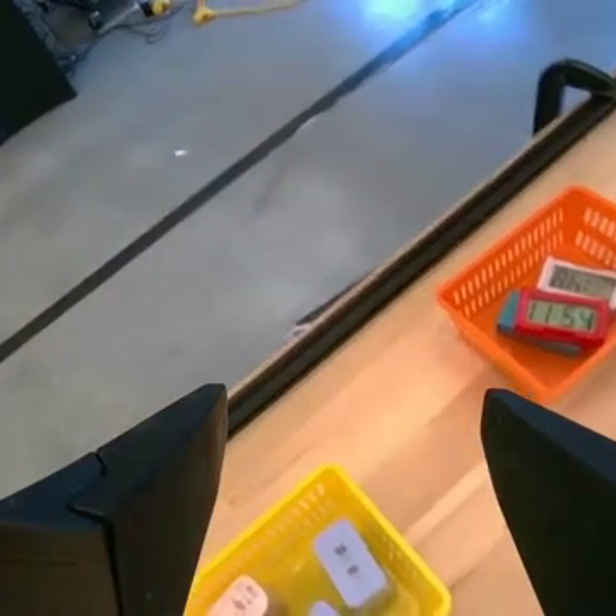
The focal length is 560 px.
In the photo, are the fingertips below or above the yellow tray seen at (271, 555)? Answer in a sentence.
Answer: The fingertips appear above the yellow tray seen at (271, 555) in the photo.
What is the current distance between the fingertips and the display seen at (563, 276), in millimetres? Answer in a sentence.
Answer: Distance from the claw tips to the display seen at (563, 276) is estimated at 387 millimetres.
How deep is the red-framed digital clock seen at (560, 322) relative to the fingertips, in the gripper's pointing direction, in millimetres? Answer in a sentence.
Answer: The red-framed digital clock seen at (560, 322) lies ahead of the gripper tips, along the gripper axis, by 282 millimetres.
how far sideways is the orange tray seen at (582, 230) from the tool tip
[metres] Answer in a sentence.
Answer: Seen from the wrist camera, the orange tray seen at (582, 230) is offset from the fingertips by 0.217 metres right.
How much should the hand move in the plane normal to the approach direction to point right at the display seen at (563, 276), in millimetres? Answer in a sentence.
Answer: The in-plane displacement from the gripper axis to the display seen at (563, 276) amounts to 197 millimetres right and 66 millimetres down.
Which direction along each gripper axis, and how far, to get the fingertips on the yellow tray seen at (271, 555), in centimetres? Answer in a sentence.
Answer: The TCP reaches the yellow tray seen at (271, 555) after a tool-frame translation of 3.1 centimetres left, 22.6 centimetres down and 19.9 centimetres forward.
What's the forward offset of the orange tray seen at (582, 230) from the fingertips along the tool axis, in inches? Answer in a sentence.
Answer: Looking down the gripper's axis, the fingertips are behind the orange tray seen at (582, 230) by 13.7 inches.
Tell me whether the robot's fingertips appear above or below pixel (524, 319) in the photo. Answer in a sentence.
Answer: The robot's fingertips appear below pixel (524, 319) in the photo.
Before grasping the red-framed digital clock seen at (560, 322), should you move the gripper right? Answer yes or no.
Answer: Yes
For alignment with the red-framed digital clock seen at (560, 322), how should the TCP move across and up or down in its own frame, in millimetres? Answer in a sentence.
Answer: The sideways and vertical offset from the gripper's axis to the red-framed digital clock seen at (560, 322) is 179 millimetres right and 89 millimetres down.
